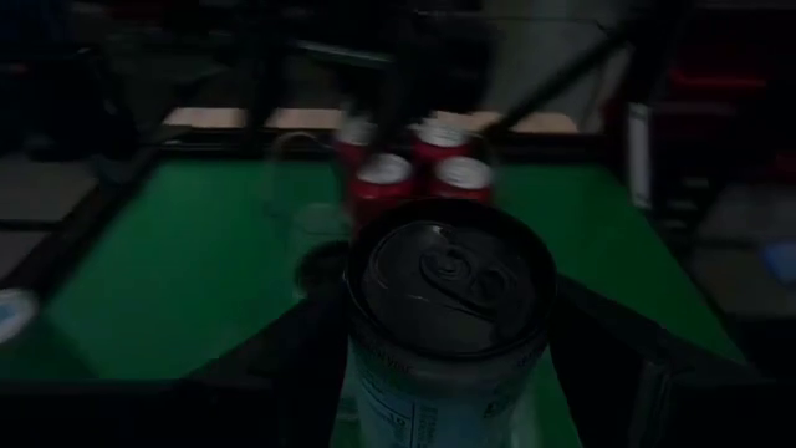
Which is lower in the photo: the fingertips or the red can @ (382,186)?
In the photo, the fingertips appear lower than the red can @ (382,186).

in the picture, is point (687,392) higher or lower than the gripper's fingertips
In the picture, point (687,392) appears lower than the gripper's fingertips.

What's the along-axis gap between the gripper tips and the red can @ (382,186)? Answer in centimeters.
28.5 cm along the approach axis.

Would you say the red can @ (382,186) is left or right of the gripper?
My answer: left.

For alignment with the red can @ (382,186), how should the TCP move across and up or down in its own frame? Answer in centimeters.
It's 2.9 cm left and 4.0 cm down.

